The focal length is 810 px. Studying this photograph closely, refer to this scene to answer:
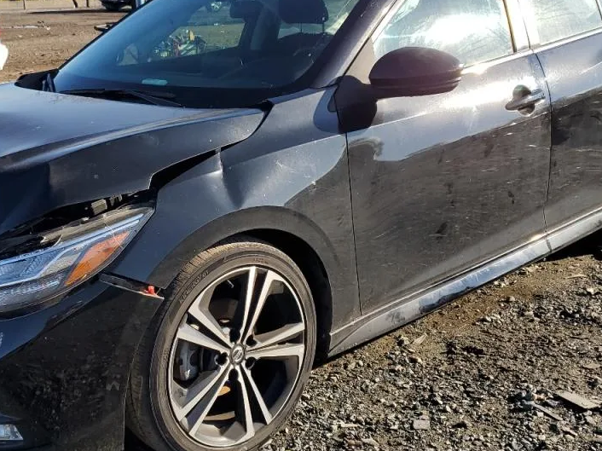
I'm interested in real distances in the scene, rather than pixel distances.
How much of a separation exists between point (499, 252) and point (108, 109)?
1818mm

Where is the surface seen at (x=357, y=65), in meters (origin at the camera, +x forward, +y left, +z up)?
(3.04, -0.21, 0.60)

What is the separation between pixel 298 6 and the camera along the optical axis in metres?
3.40

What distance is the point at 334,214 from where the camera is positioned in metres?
2.85

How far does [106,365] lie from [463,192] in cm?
168

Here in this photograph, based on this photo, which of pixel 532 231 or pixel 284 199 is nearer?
pixel 284 199

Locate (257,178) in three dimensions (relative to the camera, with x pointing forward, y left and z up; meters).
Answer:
(2.62, 0.14, 0.15)

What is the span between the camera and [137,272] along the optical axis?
2312 millimetres

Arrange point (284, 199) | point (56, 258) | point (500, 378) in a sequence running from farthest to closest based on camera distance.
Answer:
point (500, 378) > point (284, 199) > point (56, 258)

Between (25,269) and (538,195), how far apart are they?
7.91ft

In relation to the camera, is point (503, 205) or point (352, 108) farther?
point (503, 205)

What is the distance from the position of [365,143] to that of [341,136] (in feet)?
0.36

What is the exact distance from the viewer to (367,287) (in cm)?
305

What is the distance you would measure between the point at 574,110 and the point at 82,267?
8.35 ft

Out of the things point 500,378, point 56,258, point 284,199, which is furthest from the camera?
point 500,378

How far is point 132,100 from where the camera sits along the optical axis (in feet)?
10.2

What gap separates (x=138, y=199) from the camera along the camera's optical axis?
241cm

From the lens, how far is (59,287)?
221 cm

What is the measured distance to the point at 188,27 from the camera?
3.64m

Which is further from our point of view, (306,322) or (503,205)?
(503,205)

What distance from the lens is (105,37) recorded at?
12.9 ft

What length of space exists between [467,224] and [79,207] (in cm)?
171

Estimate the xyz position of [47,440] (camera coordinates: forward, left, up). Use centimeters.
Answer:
(228, 73, -62)
